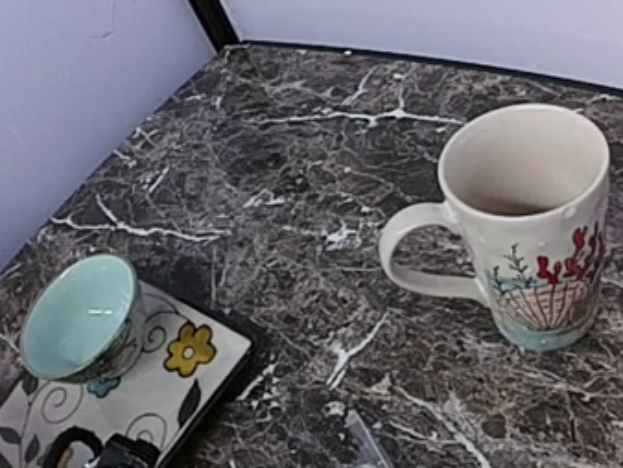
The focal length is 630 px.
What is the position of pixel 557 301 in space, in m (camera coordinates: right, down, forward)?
(0.141, 0.038, 0.341)

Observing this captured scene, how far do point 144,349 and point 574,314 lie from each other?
1.120 ft

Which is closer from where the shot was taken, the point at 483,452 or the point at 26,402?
the point at 483,452

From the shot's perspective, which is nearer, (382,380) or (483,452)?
(483,452)

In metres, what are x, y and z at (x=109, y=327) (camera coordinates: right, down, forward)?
(-0.168, 0.075, 0.503)

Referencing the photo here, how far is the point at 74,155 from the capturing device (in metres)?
0.808

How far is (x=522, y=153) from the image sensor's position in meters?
0.356

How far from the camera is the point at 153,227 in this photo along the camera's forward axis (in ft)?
2.104

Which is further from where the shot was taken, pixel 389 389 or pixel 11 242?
pixel 11 242

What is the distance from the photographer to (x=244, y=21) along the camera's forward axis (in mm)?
874

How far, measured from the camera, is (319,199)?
1.880 feet

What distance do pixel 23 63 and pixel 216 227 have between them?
0.361 m

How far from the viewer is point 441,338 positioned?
42.7 cm

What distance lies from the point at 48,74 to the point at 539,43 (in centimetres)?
58.5

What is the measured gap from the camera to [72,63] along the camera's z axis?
772mm

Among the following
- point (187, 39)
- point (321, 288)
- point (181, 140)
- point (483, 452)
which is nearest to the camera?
point (483, 452)

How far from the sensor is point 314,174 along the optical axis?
0.602 metres

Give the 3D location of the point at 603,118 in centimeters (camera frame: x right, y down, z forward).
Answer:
(25.6, -10.5, 51.3)

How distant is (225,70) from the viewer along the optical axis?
0.827 m

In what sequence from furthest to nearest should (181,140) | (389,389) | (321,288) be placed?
(181,140) → (321,288) → (389,389)

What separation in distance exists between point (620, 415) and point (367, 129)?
14.76 inches

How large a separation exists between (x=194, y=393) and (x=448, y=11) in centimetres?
45.6

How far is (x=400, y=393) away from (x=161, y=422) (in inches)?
7.18
